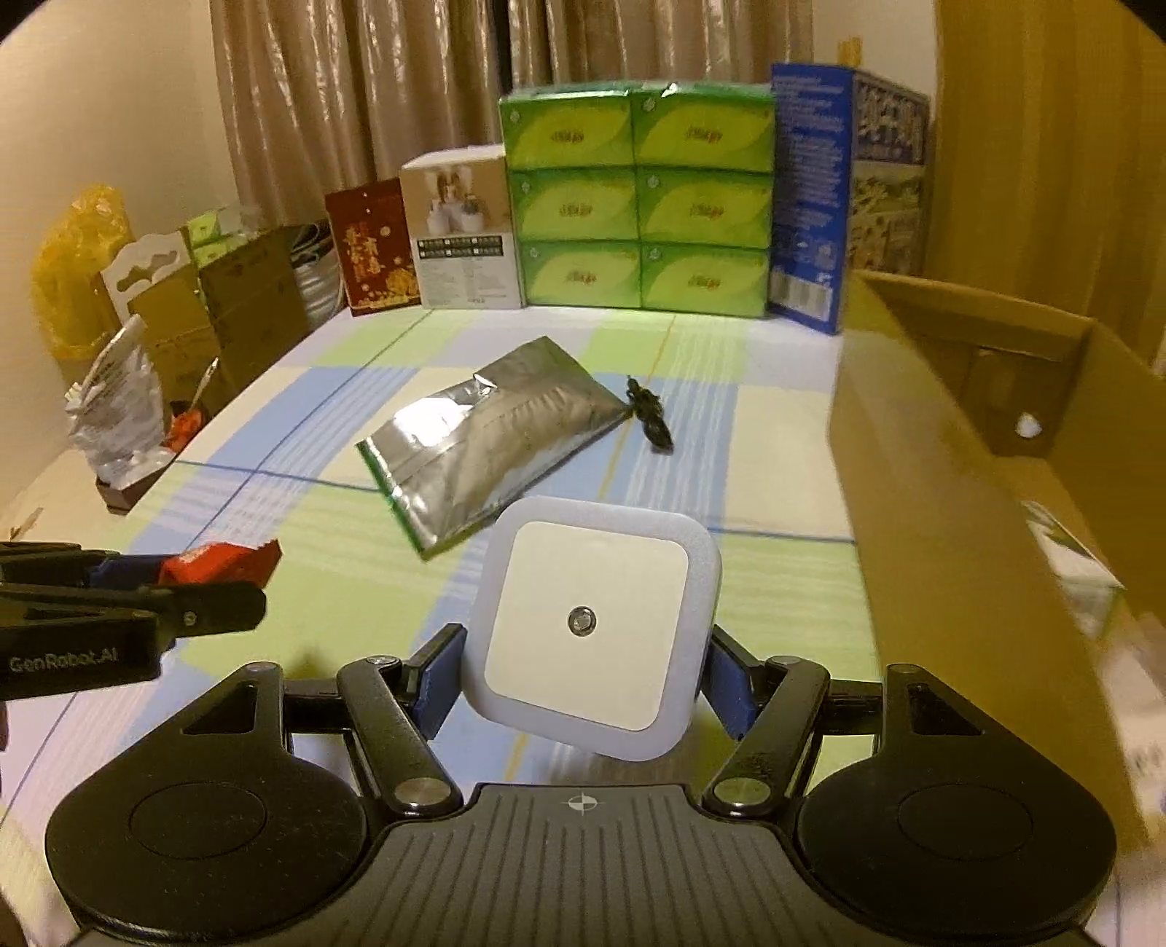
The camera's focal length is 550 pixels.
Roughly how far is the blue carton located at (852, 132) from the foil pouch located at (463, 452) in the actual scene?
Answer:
about 17.2 inches
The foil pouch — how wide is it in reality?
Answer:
about 3.1 inches
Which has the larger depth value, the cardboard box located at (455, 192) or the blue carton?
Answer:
the cardboard box
